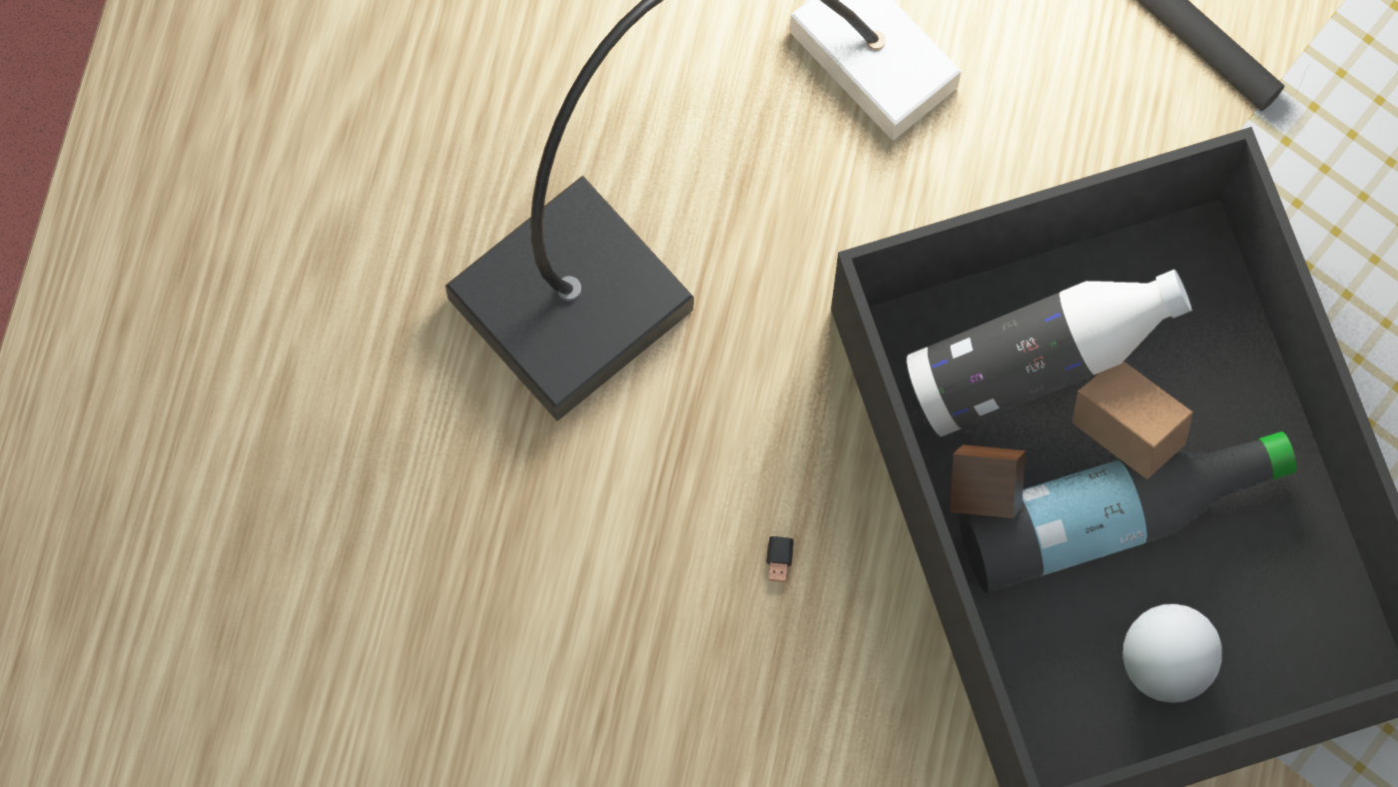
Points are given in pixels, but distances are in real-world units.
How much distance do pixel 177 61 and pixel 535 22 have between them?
0.262 meters

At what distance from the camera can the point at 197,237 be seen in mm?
2474

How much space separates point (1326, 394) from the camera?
236.7 centimetres

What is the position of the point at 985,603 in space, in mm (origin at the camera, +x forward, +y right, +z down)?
(2393, 198, 145)

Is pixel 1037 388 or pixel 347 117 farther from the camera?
pixel 347 117

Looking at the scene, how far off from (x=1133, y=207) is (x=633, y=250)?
35.4 cm

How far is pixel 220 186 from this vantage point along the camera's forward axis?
2486 mm

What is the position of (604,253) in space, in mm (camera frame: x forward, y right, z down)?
(2437, -67, -99)

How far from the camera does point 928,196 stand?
8.159 feet

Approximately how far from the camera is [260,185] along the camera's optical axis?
2487 mm

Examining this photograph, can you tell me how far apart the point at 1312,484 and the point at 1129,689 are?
0.198m

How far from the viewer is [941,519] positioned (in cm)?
228.9

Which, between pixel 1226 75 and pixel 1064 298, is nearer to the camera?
pixel 1064 298

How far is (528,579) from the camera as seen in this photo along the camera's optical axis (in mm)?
2400

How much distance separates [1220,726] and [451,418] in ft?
1.887

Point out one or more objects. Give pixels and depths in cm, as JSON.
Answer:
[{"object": "box", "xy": [1132, 417], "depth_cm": 233.9}, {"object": "plug", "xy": [779, 557], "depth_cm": 239.5}]

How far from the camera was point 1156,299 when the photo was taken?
2330 millimetres
